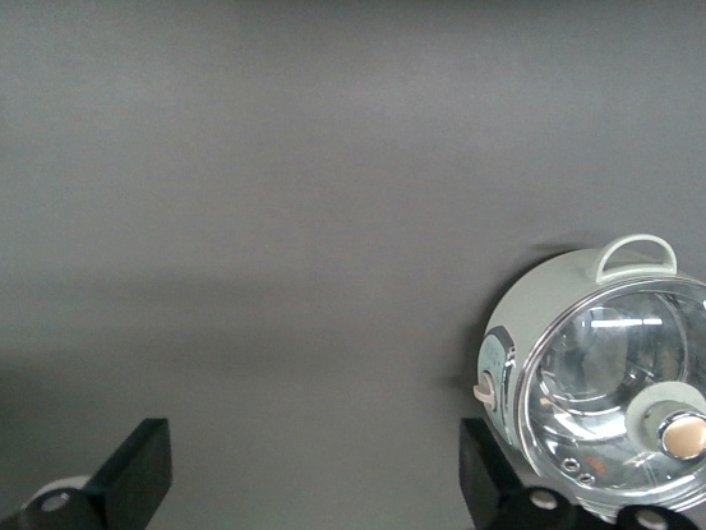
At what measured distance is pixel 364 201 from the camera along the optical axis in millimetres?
547

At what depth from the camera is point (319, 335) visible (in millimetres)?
582

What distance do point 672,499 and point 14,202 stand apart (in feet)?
2.43

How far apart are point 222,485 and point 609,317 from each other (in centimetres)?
50.6

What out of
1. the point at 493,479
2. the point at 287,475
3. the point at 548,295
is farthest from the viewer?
the point at 287,475

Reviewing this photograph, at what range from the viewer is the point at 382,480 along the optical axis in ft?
2.06

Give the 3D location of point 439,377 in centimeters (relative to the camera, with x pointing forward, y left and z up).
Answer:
(59.6, -10.4, -13.5)

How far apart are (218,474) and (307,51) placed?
516 millimetres

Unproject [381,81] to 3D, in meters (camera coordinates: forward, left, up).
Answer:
(0.518, -0.029, 0.194)

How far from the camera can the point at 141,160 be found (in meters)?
0.53

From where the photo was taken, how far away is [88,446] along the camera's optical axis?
61.0 cm

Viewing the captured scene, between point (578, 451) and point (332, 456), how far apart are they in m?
0.29

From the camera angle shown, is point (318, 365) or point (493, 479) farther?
point (318, 365)

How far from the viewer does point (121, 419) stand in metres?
0.60

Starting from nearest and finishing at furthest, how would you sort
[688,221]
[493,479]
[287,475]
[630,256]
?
[493,479] < [630,256] < [688,221] < [287,475]

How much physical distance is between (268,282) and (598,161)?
0.39 m

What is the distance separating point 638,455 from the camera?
0.47 m

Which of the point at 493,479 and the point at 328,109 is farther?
the point at 328,109

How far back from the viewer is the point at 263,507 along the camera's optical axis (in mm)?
634

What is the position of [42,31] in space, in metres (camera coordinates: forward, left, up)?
(0.502, 0.326, 0.246)

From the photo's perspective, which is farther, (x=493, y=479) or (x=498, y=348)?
(x=498, y=348)

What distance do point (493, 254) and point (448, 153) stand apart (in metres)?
0.12

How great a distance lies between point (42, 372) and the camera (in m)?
0.59
